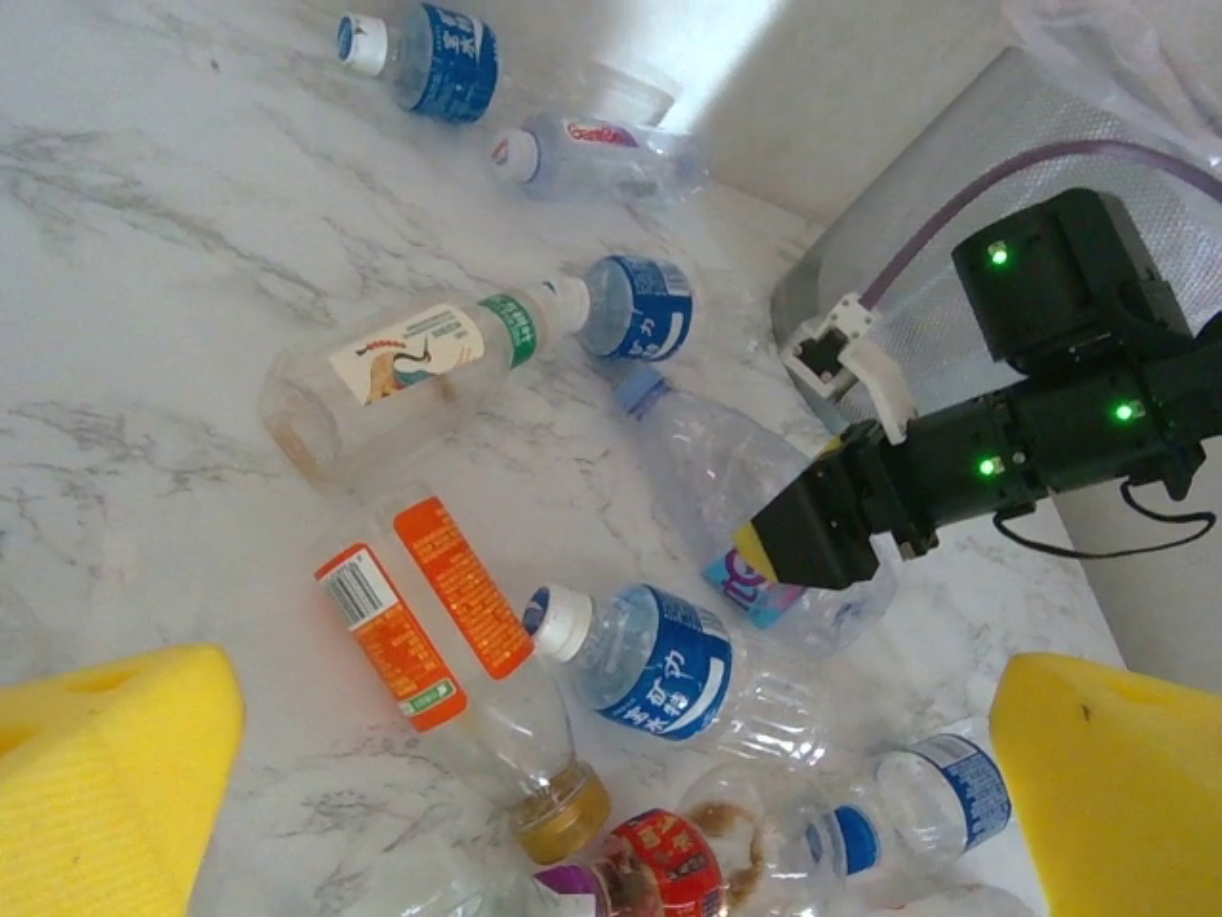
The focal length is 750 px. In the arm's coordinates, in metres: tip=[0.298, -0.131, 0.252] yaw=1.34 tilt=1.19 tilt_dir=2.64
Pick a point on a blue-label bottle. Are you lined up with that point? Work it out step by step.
Blue-label bottle: at (657, 667)
Spot straight below the gripper: (251, 850)
Offset right in the picture ≈ 0.137 m
Offset up in the picture ≈ 0.076 m
Picture right, in the arm's axes = (cos(yaw), sin(yaw)) = (cos(1.34), sin(1.34)) = (0.229, 0.973)
Picture up, in the arm's axes = (-sin(yaw), cos(yaw)) = (-0.973, 0.229)
Move = offset right × picture right + offset up × picture up = 0.137 × (0.229, 0.973) + 0.076 × (-0.973, 0.229) = (-0.043, 0.151) m
Target = tip + move = (0.298, -0.131) + (-0.043, 0.151) = (0.255, 0.020) m
Distance to move = √((-0.043)² + 0.151²) = 0.157 m
Lined up (within 0.02 m)? 0.157 ≥ 0.02, so no
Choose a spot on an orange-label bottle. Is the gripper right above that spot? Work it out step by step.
Orange-label bottle: at (430, 612)
Spot straight below the gripper: (251, 850)
Offset right in the picture ≈ 0.034 m
Offset up in the picture ≈ 0.079 m
Picture right, in the arm's axes = (cos(yaw), sin(yaw)) = (cos(1.34), sin(1.34)) = (0.229, 0.973)
Picture up, in the arm's axes = (-sin(yaw), cos(yaw)) = (-0.973, 0.229)
Move = offset right × picture right + offset up × picture up = 0.034 × (0.229, 0.973) + 0.079 × (-0.973, 0.229) = (-0.069, 0.051) m
Target = tip + move = (0.298, -0.131) + (-0.069, 0.051) = (0.229, -0.080) m
Distance to move = √((-0.069)² + 0.051²) = 0.086 m
Lined up (within 0.02 m)? 0.086 ≥ 0.02, so no
